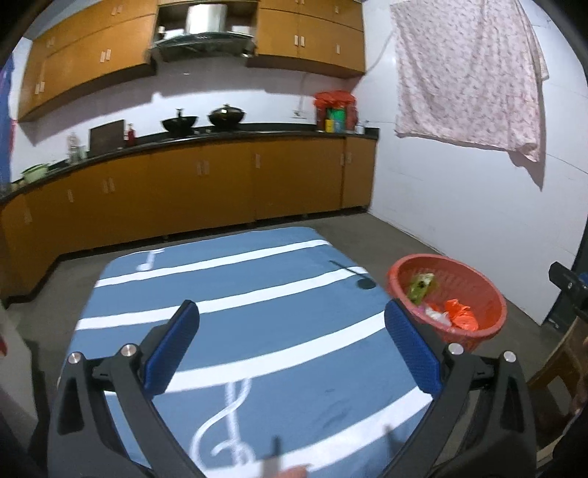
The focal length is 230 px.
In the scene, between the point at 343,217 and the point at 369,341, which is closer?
the point at 369,341

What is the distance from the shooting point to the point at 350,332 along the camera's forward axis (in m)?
0.278

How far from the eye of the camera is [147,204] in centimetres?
137.5

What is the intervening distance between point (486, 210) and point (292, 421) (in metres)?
1.524

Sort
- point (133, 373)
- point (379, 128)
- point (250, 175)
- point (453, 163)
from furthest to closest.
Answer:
point (379, 128)
point (250, 175)
point (453, 163)
point (133, 373)

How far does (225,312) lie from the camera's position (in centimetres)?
31.0

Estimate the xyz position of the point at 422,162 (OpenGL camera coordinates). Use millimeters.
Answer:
(981, 597, -1448)

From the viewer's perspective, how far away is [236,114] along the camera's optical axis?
1.520 meters

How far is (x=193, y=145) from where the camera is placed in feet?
4.433

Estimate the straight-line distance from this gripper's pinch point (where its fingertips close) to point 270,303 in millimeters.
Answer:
216

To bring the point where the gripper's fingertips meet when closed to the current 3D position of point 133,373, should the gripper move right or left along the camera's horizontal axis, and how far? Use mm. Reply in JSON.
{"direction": "left", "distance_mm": 52}

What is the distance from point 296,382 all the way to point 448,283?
1.508ft

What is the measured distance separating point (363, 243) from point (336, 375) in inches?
57.76

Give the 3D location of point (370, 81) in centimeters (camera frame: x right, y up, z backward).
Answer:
(74.1, 154.1, -170.2)

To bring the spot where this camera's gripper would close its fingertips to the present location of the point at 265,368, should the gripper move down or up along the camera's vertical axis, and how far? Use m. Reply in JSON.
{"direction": "down", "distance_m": 0.112}

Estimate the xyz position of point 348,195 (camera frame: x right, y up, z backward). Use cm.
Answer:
(50.1, 41.4, -200.2)

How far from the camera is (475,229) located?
1121 mm

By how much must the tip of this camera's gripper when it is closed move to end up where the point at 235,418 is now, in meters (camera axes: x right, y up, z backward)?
(-0.057, -0.141, -0.036)

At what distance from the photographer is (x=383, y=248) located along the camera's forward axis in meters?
1.545

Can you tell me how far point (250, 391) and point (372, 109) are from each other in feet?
7.497

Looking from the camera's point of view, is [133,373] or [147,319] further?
[147,319]

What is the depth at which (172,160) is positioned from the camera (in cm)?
133.4

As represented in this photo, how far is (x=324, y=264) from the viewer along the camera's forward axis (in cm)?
43.8

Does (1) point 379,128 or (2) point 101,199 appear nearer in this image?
(2) point 101,199

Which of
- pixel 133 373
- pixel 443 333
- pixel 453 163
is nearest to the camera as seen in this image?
pixel 133 373

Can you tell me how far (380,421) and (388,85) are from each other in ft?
7.211

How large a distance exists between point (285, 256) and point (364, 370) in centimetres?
29.0
